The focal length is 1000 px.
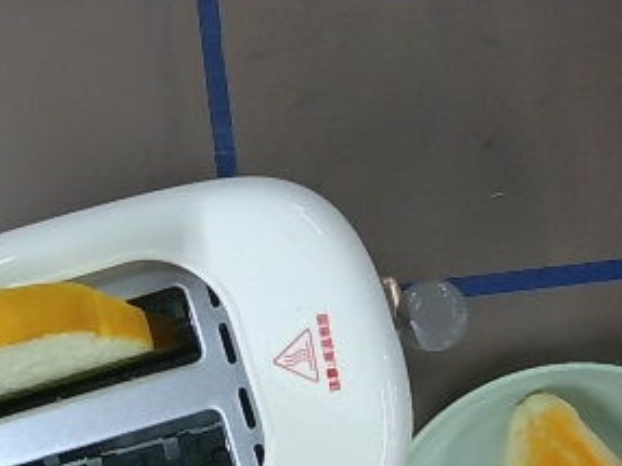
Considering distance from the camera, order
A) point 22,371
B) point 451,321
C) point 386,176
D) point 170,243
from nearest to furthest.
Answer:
point 22,371, point 170,243, point 451,321, point 386,176

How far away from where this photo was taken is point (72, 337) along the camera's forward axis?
0.862 ft

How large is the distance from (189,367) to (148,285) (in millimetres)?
30

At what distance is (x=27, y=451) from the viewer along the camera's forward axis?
31.8cm

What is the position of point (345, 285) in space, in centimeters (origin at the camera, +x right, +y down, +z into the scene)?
(1.1, 1.7, 32.2)

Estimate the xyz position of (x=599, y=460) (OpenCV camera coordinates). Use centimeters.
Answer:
(13.1, 10.4, 46.0)

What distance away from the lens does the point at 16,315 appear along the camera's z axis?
0.244m

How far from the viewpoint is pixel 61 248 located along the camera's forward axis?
0.320 m

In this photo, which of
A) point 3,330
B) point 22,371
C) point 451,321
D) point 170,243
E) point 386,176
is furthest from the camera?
point 386,176

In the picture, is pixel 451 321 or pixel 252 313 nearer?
pixel 252 313

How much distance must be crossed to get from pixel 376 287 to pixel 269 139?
6.70 inches

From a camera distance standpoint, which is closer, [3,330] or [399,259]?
[3,330]

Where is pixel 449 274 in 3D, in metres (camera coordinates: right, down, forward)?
(0.067, 0.020, 0.488)

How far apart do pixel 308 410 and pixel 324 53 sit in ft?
0.708

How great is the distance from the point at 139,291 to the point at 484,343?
0.723 feet

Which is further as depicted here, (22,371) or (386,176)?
(386,176)

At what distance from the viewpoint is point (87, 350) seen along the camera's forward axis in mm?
288

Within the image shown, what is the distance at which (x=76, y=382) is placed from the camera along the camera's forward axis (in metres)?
0.326

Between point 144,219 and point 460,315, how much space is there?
0.113m

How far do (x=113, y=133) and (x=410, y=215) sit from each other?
0.484 feet

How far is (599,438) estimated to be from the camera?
0.472 metres

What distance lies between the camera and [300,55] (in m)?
0.481

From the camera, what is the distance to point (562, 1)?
1.597 ft
